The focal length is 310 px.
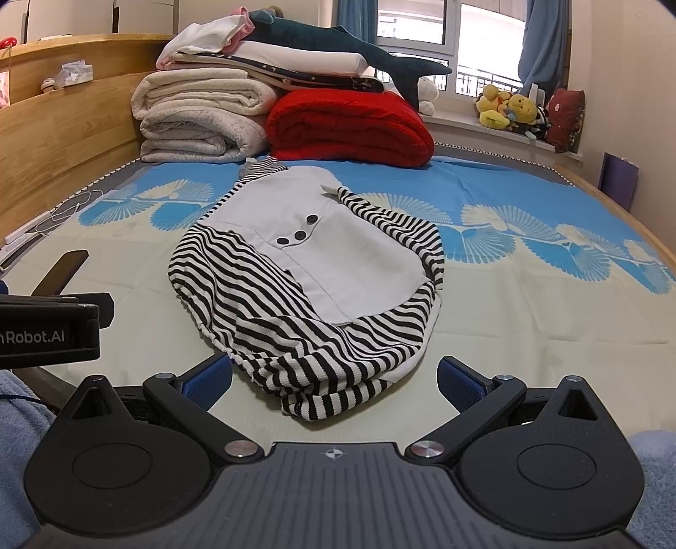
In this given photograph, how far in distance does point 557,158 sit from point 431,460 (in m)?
1.823

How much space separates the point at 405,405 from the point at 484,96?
174.8 centimetres

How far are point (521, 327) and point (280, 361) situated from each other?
33.7cm

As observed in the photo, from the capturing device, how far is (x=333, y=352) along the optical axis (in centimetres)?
30.0

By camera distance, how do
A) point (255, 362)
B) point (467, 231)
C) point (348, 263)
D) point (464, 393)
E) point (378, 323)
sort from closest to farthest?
point (464, 393) < point (255, 362) < point (378, 323) < point (348, 263) < point (467, 231)

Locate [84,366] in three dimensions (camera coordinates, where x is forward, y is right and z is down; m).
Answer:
(0.307, -0.326, 0.107)

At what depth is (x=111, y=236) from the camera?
583 mm

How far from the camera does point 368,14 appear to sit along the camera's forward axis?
4.875 feet

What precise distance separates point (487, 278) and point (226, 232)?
1.504ft

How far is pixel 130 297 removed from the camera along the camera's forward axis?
423 millimetres

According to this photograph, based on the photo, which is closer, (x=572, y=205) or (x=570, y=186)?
(x=572, y=205)

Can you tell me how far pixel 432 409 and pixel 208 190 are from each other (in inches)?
30.46

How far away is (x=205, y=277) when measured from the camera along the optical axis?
43.2cm

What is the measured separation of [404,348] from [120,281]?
468 millimetres

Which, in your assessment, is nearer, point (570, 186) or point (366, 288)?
point (366, 288)

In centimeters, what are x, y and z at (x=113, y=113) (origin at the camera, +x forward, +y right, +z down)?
(88.0, -87.3, -67.4)

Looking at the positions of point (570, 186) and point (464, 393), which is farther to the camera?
point (570, 186)

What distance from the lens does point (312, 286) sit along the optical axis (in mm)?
452

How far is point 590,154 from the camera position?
3.736 feet

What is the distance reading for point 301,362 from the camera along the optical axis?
282 mm

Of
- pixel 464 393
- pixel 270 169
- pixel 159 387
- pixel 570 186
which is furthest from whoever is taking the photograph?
pixel 570 186

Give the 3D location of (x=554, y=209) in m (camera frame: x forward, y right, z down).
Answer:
(0.813, 0.696, -0.239)

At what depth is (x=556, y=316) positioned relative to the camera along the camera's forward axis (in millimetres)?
416
